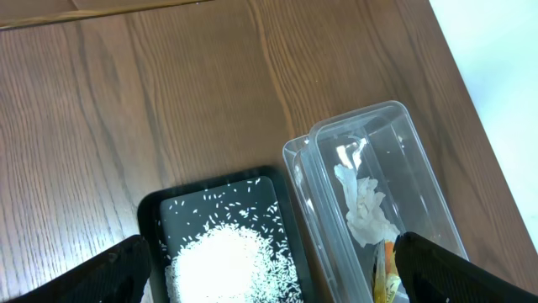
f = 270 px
Along where the gripper points, the separation between its tips and the shallow black rectangular tray located at <152, 222> is 0.211 metres.
Relative to the end effector, the shallow black rectangular tray located at <152, 222> falls on the left.
